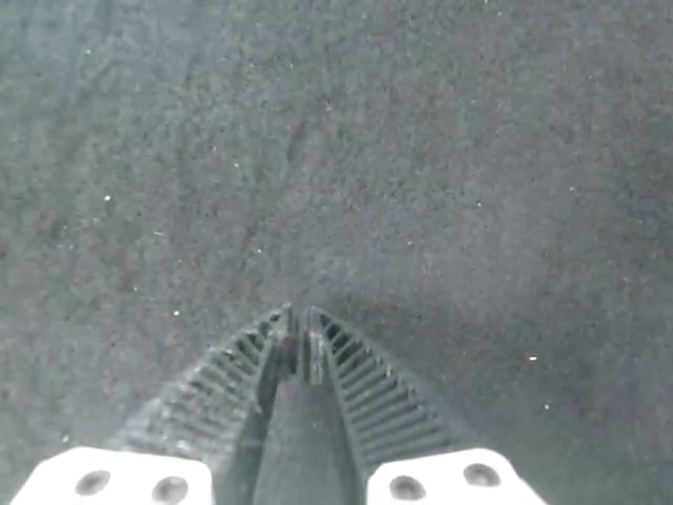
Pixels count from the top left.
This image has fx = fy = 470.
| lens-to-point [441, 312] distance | 5.3 inches |
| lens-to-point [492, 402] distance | 5.3 inches |
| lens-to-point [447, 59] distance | 5.7 inches |
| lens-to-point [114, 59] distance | 5.4 inches |
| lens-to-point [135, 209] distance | 5.3 inches |
